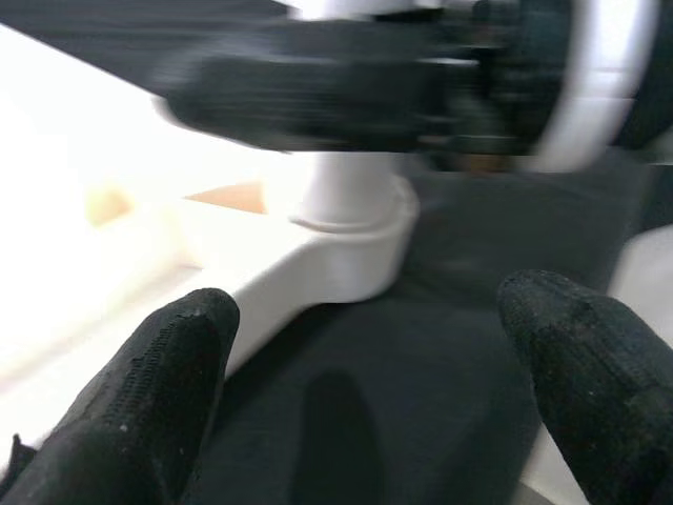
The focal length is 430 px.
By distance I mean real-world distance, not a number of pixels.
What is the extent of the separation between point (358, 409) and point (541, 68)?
120mm

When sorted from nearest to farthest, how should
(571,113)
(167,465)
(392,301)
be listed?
(167,465) → (571,113) → (392,301)

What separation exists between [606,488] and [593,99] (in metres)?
0.070

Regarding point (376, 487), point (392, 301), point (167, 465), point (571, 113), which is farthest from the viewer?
point (392, 301)

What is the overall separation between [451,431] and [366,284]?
0.066m

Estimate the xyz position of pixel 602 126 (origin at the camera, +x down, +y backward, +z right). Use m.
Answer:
(-0.026, -0.089, 0.055)

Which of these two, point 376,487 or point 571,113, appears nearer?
point 571,113

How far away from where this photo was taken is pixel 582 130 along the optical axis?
0.294ft

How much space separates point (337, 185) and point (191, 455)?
101 millimetres

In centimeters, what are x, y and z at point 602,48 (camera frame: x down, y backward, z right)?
(-3.9, -8.1, 5.0)

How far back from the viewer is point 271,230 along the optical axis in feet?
0.523

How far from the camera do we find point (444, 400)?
0.157 metres

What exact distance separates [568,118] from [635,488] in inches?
2.64

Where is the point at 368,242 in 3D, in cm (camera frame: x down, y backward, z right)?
(-0.4, -16.8, 1.1)

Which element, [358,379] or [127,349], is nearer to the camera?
[127,349]

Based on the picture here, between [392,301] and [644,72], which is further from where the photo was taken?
[392,301]

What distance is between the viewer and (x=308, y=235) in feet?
0.521

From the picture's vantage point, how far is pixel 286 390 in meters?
0.156

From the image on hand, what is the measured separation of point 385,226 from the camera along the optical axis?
16.8cm

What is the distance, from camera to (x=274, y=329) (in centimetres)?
17.0

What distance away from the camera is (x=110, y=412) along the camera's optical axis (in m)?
0.059

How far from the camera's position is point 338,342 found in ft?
0.567
